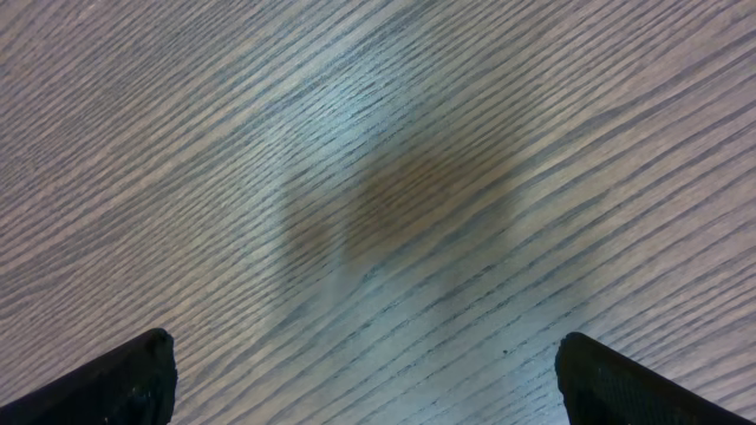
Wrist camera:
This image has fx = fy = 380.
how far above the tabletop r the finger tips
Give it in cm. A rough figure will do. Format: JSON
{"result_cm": 9}
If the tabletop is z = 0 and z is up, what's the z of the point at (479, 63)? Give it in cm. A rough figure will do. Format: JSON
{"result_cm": 0}
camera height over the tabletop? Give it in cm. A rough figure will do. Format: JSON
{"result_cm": 18}
